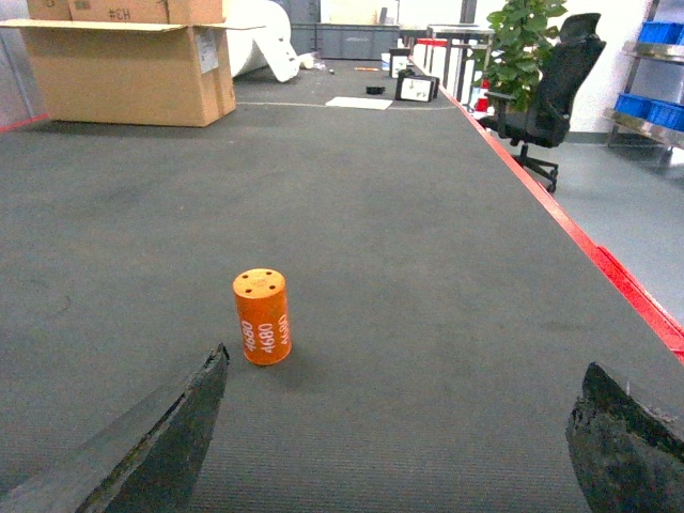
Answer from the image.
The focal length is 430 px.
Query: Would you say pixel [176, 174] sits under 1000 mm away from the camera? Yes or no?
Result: yes
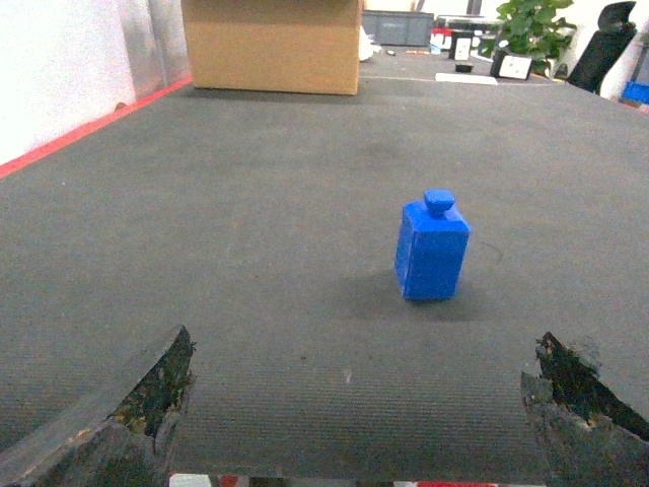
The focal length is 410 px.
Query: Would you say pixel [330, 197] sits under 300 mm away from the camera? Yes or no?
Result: no
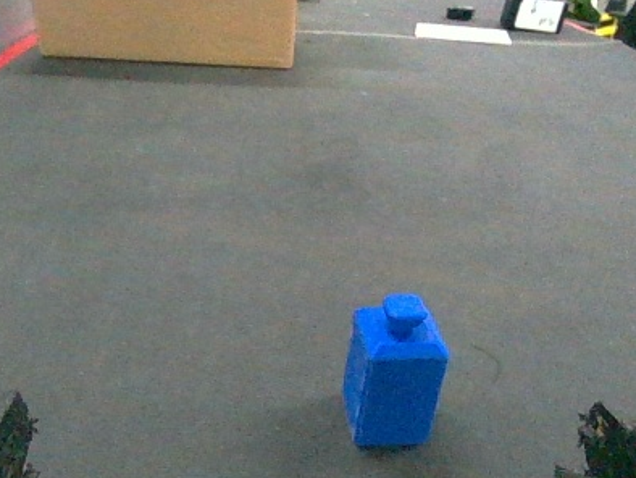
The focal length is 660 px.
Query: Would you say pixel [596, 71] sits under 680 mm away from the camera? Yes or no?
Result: no
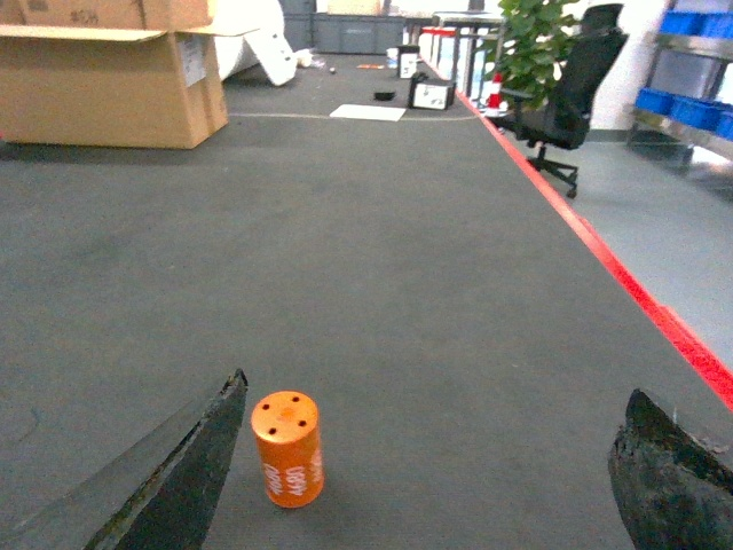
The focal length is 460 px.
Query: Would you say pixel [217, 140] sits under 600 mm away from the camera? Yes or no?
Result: no
